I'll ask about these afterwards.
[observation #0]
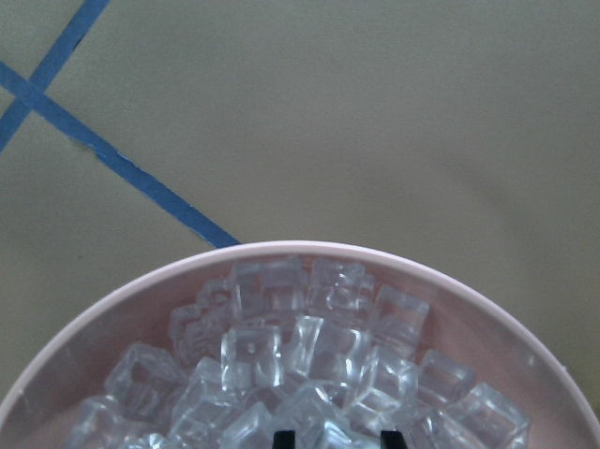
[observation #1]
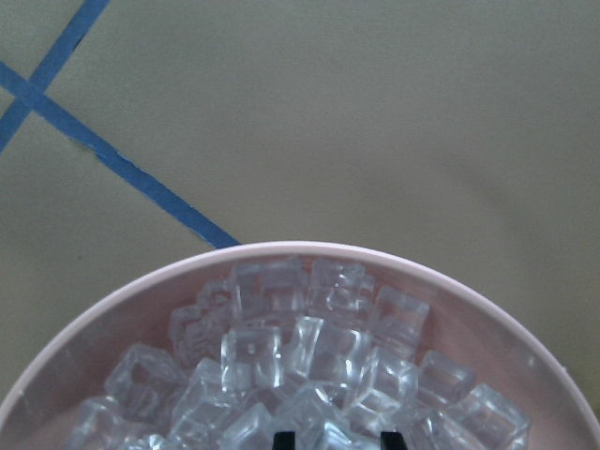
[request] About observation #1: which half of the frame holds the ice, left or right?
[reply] left
